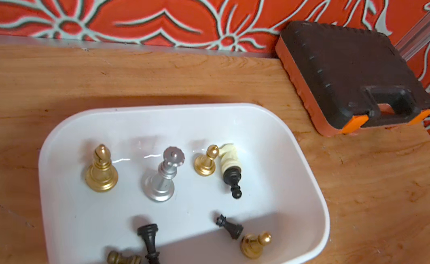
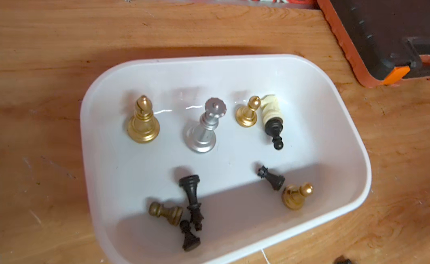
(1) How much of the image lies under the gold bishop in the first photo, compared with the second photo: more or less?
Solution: less
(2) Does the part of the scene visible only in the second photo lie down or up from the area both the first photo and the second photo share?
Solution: down
